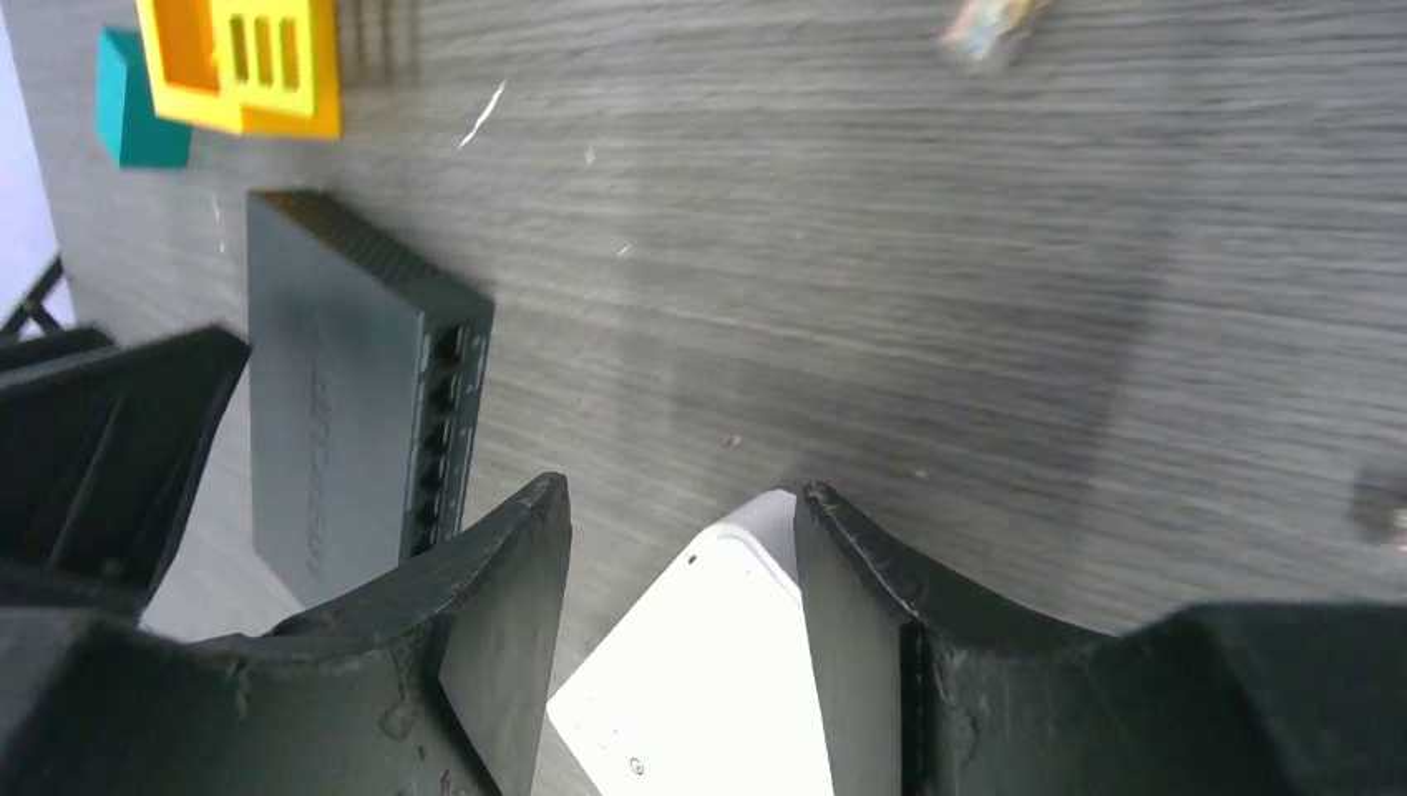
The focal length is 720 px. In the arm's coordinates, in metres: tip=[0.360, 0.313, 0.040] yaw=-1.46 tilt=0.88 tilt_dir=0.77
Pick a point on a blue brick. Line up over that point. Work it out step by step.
Blue brick: at (143, 140)
Spot straight below the gripper: (748, 464)
Gap right in the image ≈ -0.282 m
Gap up in the image ≈ 0.096 m
Image right, in the arm's axes = (cos(yaw), sin(yaw)) = (cos(-1.46), sin(-1.46)) = (0.111, -0.994)
Image up, in the arm's axes = (-sin(yaw), cos(yaw)) = (0.994, 0.111)
Move = gap right × image right + gap up × image up = -0.282 × (0.111, -0.994) + 0.096 × (0.994, 0.111) = (0.064, 0.291) m
Target = tip + move = (0.360, 0.313) + (0.064, 0.291) = (0.424, 0.604) m
Distance to move = √(0.064² + 0.291²) = 0.298 m
Lined up before the move (within 0.02 m)? 0.298 ≥ 0.02, so no
